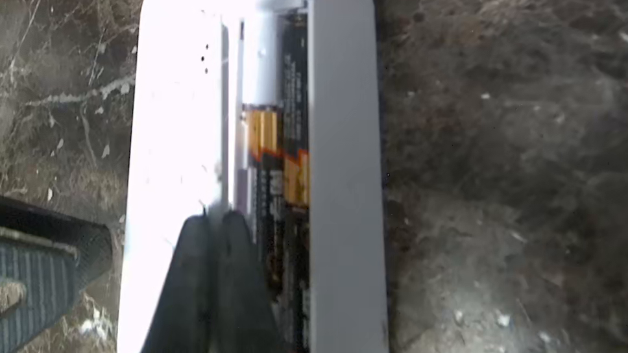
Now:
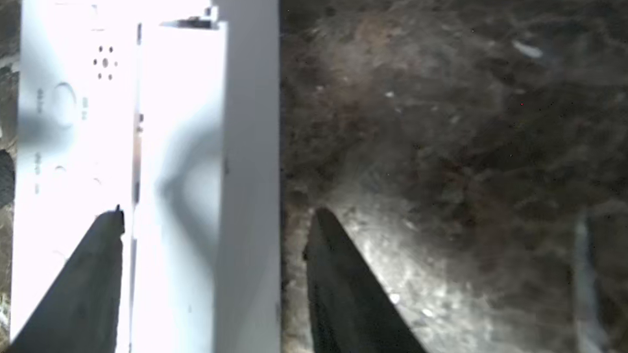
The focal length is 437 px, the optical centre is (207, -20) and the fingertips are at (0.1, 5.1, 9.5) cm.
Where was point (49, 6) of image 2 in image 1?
[163, 16]
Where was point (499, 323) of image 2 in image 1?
out of view
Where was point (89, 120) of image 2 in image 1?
[190, 115]
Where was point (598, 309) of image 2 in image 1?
out of view
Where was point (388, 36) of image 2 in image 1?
[481, 37]
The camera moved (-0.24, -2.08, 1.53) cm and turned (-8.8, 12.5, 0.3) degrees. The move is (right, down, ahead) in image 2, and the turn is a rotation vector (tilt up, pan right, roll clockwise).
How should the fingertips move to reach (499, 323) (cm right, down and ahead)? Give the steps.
Same point in image 1: out of view, so can't triangulate
Depth by eye ≈ 10.8 cm
Right of the camera ≈ 7.2 cm
Down from the camera ≈ 7.9 cm
From the fingertips = (right, down, depth) − fingertips = (7.2, 7.9, 10.8) − (0.1, 5.1, 9.5) = (7.1, 2.8, 1.3) cm
If I closed now, would that point be between the fingertips? no
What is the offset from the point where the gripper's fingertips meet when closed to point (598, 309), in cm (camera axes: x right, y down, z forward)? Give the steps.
Same point in image 1: out of view, so can't triangulate
Depth by eye ≈ 9.8 cm
Right of the camera ≈ 8.9 cm
Down from the camera ≈ 6.9 cm
From the fingertips = (right, down, depth) − fingertips = (8.9, 6.9, 9.8) − (0.1, 5.1, 9.5) = (8.8, 1.8, 0.3) cm
If I closed now, would that point be between the fingertips? no
